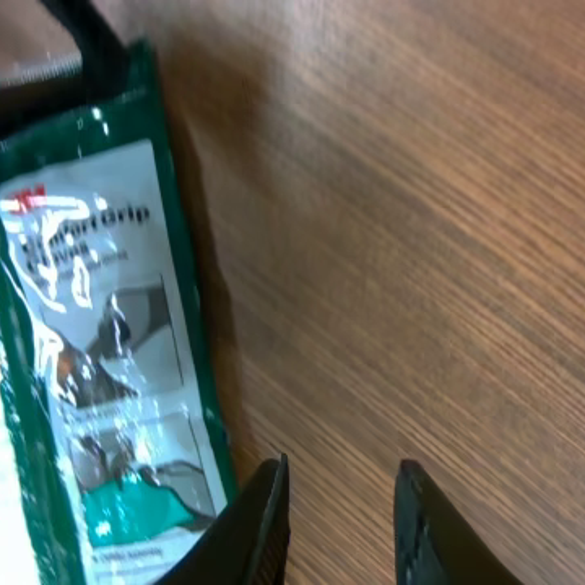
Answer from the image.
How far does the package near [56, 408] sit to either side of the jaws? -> Close to 3.9 in to the left.
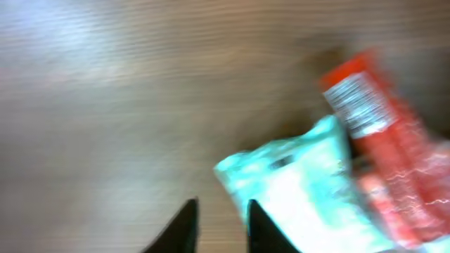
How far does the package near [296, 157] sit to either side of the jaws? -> Close to 1.7 in to the right.
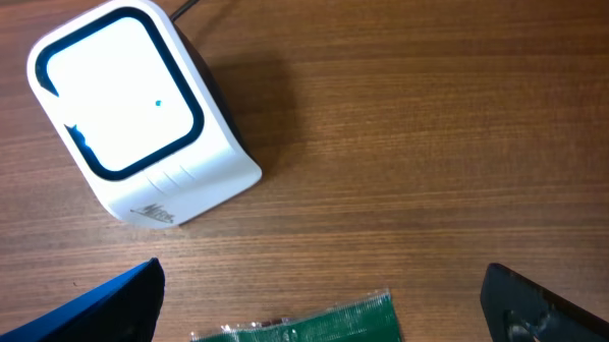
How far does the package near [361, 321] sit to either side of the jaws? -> Close to 1.0 in to the right.
